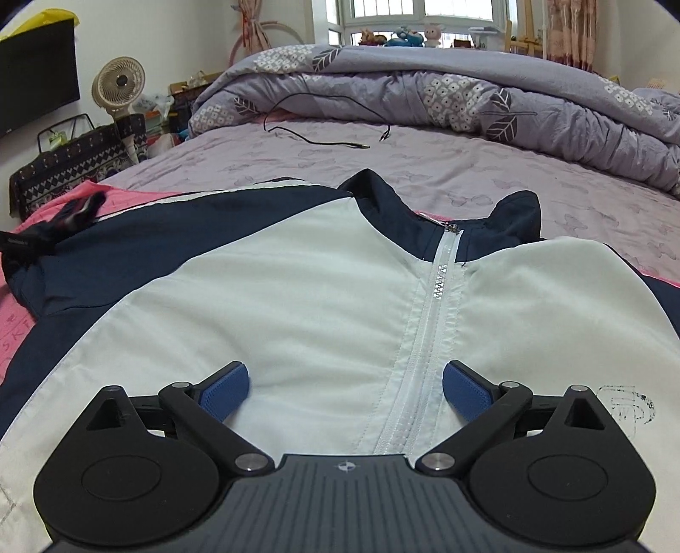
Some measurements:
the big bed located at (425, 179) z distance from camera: 15 inches
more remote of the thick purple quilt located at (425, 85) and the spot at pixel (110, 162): The spot at pixel (110, 162)
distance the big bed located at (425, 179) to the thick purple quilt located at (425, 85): 15 inches
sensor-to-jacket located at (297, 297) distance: 6 inches
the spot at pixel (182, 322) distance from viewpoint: 6 inches
